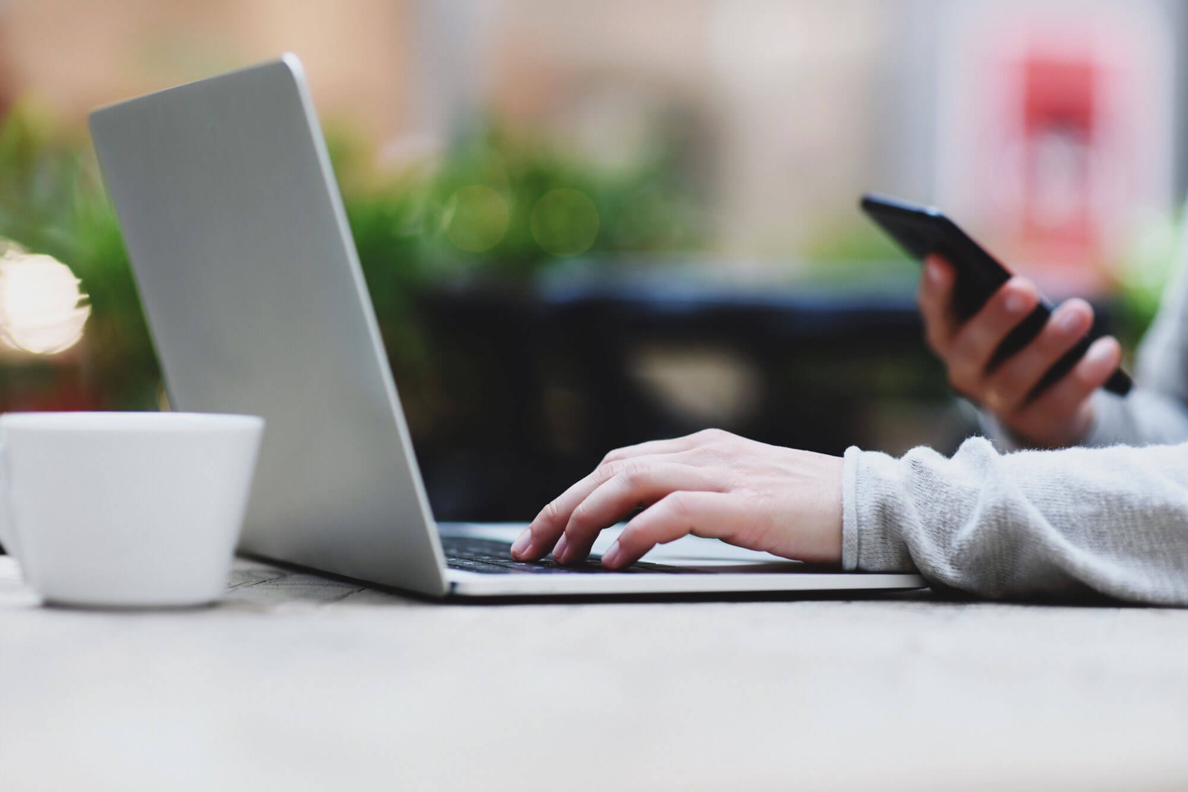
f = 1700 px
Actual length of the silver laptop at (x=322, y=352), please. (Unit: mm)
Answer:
241 millimetres.
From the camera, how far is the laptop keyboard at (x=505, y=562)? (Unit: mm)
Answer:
660 millimetres.
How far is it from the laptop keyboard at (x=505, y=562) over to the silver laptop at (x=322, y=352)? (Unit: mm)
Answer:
121 millimetres.
